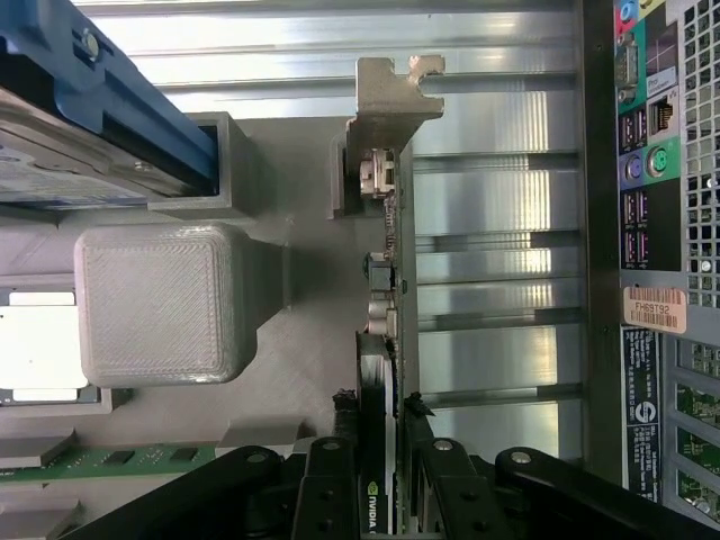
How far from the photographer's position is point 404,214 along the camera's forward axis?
21.8cm

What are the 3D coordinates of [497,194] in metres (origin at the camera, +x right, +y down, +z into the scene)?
(0.070, -0.041, 0.222)

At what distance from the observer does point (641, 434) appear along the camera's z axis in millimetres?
212

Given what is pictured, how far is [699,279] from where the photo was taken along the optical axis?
0.533 ft

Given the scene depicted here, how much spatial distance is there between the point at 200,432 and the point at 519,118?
0.727ft

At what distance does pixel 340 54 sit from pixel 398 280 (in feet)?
0.450

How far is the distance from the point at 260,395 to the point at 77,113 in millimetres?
157

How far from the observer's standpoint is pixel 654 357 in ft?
0.689

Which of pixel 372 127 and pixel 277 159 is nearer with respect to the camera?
pixel 372 127

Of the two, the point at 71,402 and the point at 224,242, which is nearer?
the point at 224,242

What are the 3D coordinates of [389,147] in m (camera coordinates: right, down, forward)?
(0.009, -0.037, 0.130)

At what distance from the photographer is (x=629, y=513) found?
0.077 metres

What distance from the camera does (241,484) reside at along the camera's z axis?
87mm

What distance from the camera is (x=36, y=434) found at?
0.686 ft

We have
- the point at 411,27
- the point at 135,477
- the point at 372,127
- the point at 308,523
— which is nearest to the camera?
the point at 308,523

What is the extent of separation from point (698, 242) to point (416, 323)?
11.8 cm

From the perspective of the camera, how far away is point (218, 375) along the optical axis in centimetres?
7.6
